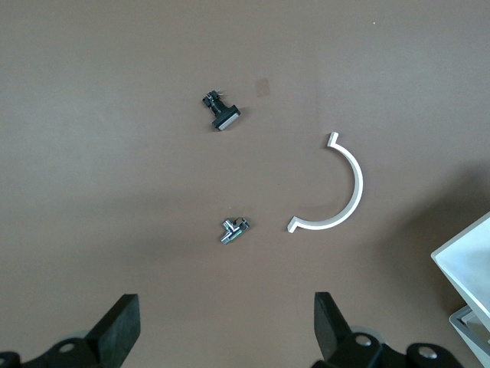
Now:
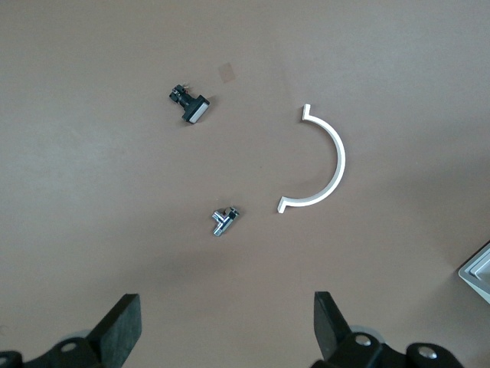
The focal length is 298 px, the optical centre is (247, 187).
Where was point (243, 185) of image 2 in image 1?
[258, 198]
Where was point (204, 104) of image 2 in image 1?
[235, 114]
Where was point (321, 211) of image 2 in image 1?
[329, 236]
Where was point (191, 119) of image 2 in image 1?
[220, 127]
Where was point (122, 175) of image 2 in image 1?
[141, 168]
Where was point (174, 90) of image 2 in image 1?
[209, 95]
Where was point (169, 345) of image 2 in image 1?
[156, 341]
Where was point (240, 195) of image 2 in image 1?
[253, 208]
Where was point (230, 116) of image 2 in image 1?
[257, 130]
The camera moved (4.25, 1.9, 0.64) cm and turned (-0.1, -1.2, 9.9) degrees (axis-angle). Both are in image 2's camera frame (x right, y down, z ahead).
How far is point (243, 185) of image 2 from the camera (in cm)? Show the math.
Same point in image 1: (258, 198)
Lens distortion: small
Without the rotation = (258, 198) rotated by (0.1, 1.2, -9.9) degrees = (266, 195)
Shift in x = 266 − 243 = 23 px
Pixels from centre = 266 − 247 = 19 px
Depth = (focal length × move right − pixels from centre × move ahead) / shift = (298 × 4.25 − 19 × 0.64) / 23 = (1266.5 − 12.16) / 23 = 1254.34 / 23 = 54.5 cm
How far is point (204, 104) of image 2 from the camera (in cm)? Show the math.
Same point in image 1: (235, 114)
Lens distortion: small
Without the rotation = (235, 114) rotated by (0.1, 1.2, -9.9) degrees = (229, 116)
Shift in x = 229 − 204 = 25 px
Pixels from centre = 229 − 247 = -18 px
Depth = (focal length × move right − pixels from centre × move ahead) / shift = (298 × 4.25 − (-18) × 0.64) / 25 = (1266.5 − (-11.52)) / 25 = 1278.02 / 25 = 51.1 cm
